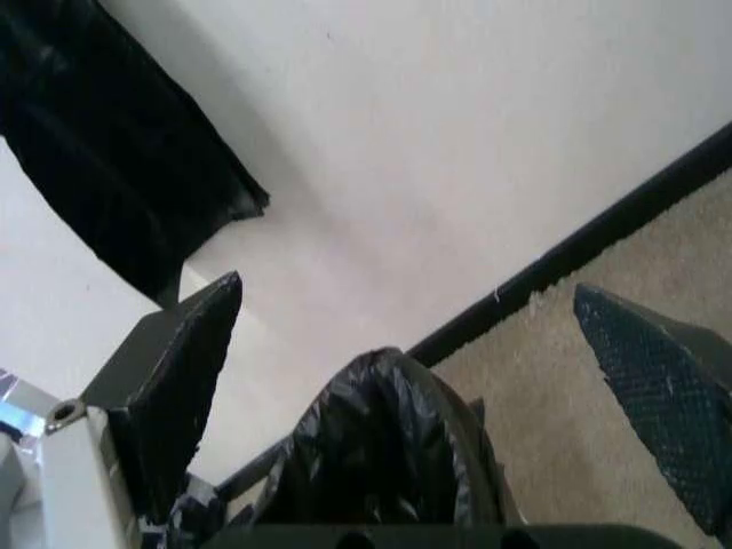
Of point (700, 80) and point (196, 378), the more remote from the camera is point (700, 80).
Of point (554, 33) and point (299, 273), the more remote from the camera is point (299, 273).
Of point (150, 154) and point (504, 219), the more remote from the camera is point (504, 219).
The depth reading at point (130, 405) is 7 centimeters.
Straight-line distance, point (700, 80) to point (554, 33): 18 centimeters.
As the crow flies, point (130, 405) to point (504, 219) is 52 centimeters.
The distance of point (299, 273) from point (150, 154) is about 24 centimeters.
